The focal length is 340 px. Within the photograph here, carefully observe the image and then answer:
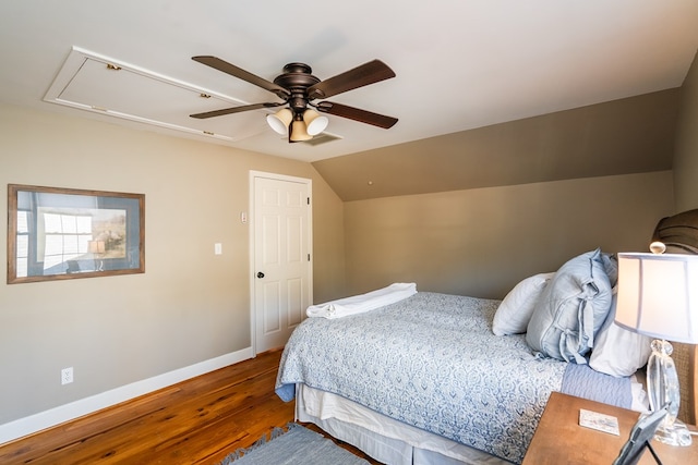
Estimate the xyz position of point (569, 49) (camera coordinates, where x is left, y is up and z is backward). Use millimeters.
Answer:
(-1167, 968, -1805)

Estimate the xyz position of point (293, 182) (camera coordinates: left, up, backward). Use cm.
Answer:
(70, 64, -434)

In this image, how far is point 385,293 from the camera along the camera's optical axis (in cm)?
317

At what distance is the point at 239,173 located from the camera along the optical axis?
12.2 ft

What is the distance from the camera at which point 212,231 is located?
3.51 meters

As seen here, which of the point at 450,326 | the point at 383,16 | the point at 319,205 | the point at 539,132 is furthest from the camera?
the point at 319,205

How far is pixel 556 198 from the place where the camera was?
11.5 ft

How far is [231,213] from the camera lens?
3678mm

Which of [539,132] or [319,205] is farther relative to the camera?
[319,205]

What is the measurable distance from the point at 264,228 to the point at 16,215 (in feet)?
6.86

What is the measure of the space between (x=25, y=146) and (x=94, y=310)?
132 cm

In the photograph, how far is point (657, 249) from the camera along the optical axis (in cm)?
109

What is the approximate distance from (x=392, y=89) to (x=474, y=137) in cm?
138

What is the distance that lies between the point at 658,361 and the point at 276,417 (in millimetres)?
2352

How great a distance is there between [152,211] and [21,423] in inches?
69.2

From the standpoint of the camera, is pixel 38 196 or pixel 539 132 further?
pixel 539 132

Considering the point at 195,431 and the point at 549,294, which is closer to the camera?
the point at 549,294

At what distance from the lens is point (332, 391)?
215cm

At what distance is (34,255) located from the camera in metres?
2.48

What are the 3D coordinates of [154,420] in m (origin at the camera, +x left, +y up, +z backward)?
(1.47, -1.43, -2.59)

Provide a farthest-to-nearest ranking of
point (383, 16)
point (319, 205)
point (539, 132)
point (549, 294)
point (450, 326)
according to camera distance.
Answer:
point (319, 205) → point (539, 132) → point (450, 326) → point (549, 294) → point (383, 16)

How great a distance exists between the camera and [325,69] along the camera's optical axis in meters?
1.95

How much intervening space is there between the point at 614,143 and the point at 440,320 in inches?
85.1
